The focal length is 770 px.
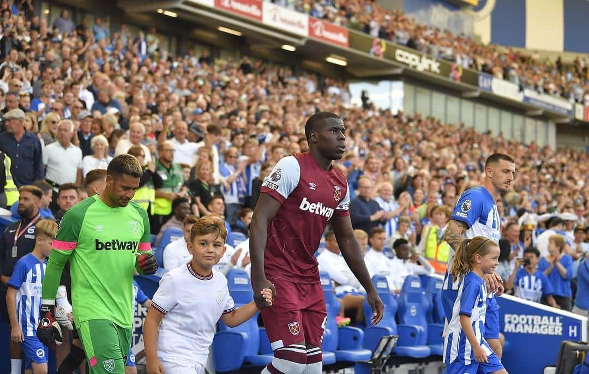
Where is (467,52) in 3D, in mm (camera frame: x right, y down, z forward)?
(8131, -6339, 36156)

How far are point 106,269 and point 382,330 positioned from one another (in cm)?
483

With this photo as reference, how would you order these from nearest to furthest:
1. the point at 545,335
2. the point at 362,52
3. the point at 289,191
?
the point at 289,191 → the point at 545,335 → the point at 362,52

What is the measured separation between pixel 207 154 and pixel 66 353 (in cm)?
457

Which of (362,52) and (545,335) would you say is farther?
(362,52)

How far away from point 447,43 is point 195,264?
31382 mm

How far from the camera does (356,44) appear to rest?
29.4m

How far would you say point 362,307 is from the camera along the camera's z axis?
9.49 metres

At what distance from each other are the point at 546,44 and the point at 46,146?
43534mm

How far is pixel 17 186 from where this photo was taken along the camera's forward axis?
9305mm

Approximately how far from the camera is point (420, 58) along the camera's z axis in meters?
32.1

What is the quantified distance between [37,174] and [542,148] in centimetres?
3332

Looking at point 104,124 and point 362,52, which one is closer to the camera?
point 104,124

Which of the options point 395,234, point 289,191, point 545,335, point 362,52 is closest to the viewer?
point 289,191

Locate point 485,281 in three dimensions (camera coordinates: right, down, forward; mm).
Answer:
(1525, 751, 6145)

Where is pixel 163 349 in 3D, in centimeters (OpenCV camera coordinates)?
(-87, 108, 510)

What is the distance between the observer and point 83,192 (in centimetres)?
809

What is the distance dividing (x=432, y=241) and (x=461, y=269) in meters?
5.94

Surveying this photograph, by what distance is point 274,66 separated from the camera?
29188 millimetres

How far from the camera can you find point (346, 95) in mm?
28422

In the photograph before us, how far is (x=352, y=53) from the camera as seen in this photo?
2956 centimetres

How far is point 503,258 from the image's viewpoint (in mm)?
12055

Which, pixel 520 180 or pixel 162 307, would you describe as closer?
pixel 162 307
